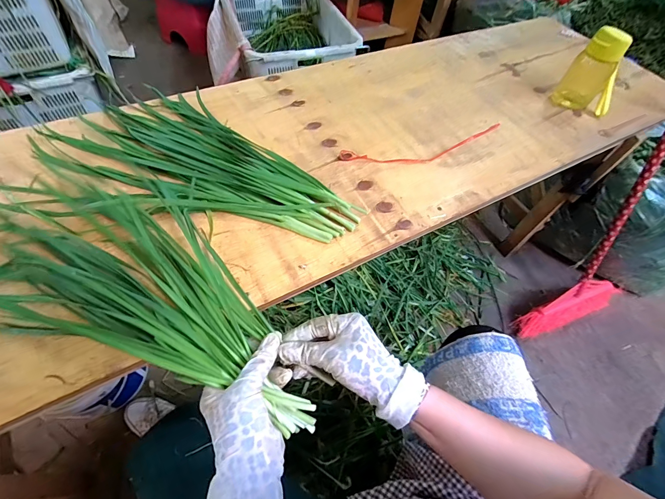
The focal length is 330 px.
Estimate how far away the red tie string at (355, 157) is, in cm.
56.5
